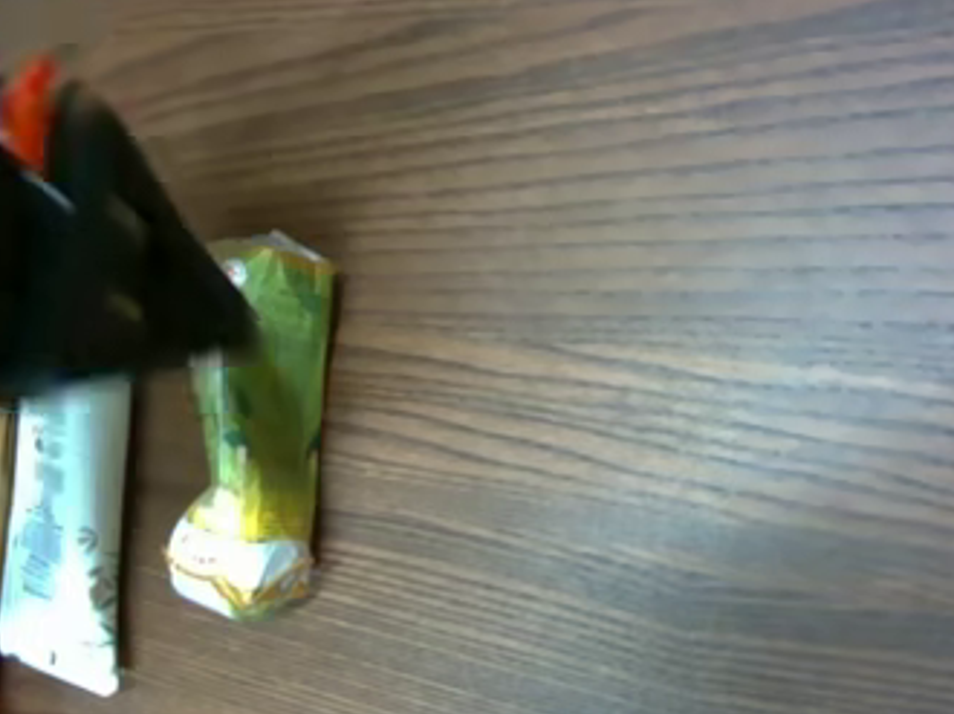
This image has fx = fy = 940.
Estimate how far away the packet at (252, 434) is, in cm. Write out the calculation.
True span ≈ 14.0 cm
Opposite edges: (236, 617), (270, 234)
Span in pixels = √((270 − 236)² + (617 − 234)²) = 385 px
Depth = focal length × true span / span in pixels = 940 × 14.0 / 385 = 34.2 cm
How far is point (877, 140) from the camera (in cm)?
29.7
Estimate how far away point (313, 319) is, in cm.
35.3
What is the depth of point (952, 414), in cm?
28.7
